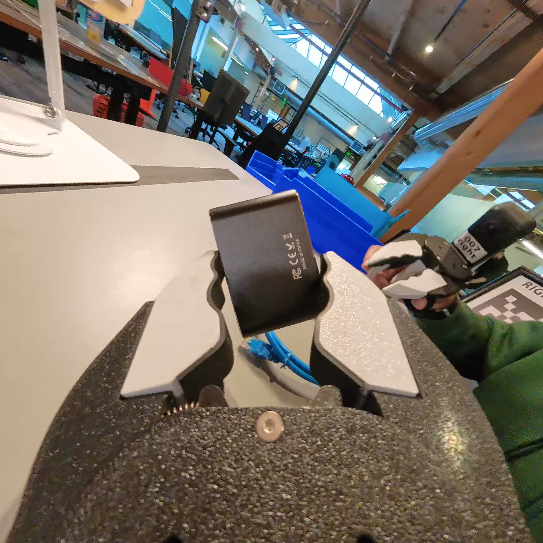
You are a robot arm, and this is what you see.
closest to lens, the spot at [144, 528] or the switch at pixel [264, 264] - the spot at [144, 528]
closest to lens, the spot at [172, 96] or the spot at [85, 288] - the spot at [85, 288]
closest to lens, the spot at [406, 340] or the spot at [284, 308] - the spot at [406, 340]
closest to lens, the spot at [83, 336] or the spot at [538, 357] - the spot at [83, 336]
line length the switch at pixel [264, 264] to the spot at [172, 96] - 68.3 centimeters
